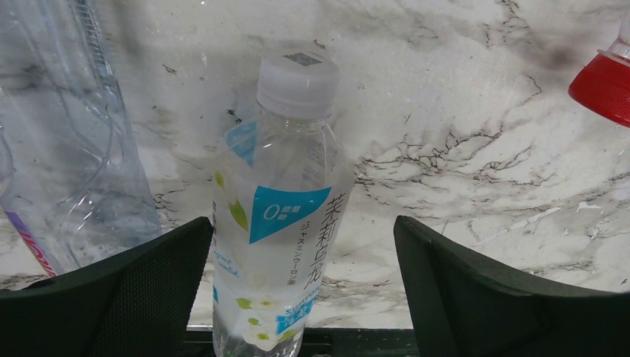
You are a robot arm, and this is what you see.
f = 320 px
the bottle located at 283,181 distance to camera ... 12.2 cm
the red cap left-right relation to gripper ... right
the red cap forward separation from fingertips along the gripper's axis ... 2.6 cm
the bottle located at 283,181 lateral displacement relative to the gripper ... 0.6 cm to the left
